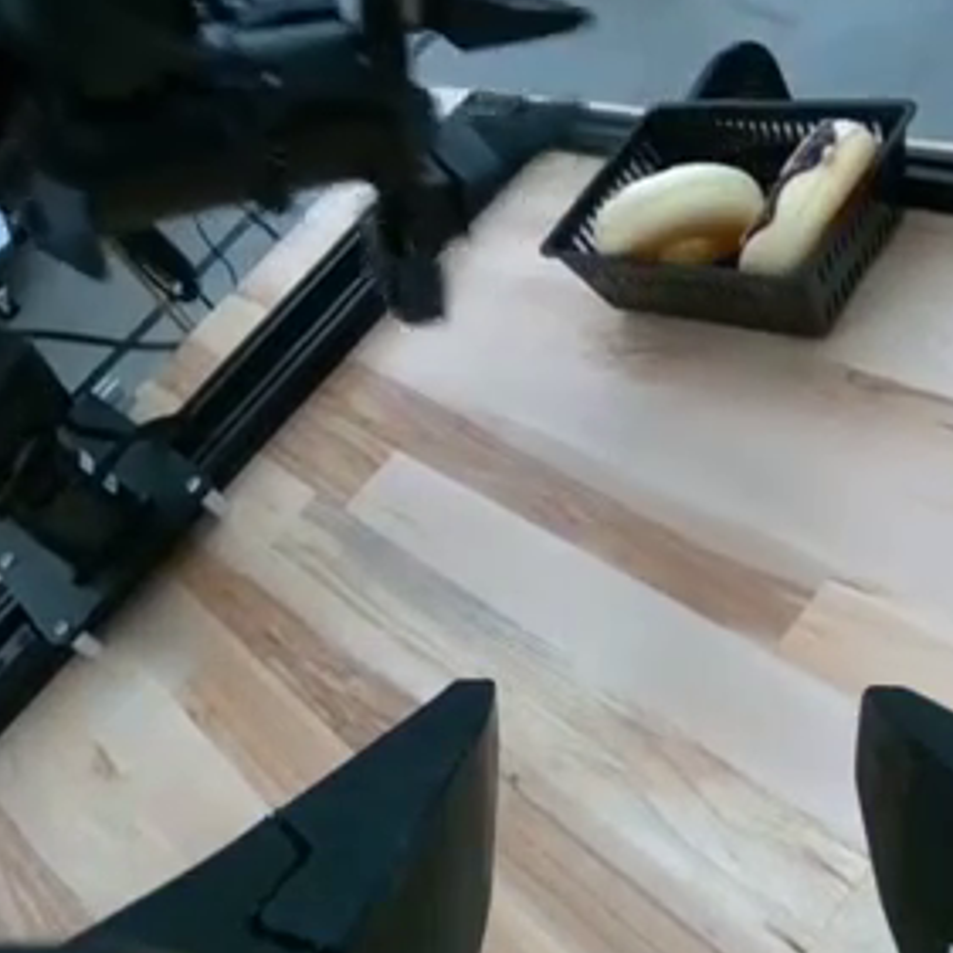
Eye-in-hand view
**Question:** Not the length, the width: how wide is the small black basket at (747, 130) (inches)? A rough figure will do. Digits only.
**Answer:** 6

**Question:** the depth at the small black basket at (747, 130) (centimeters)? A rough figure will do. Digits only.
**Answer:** 57

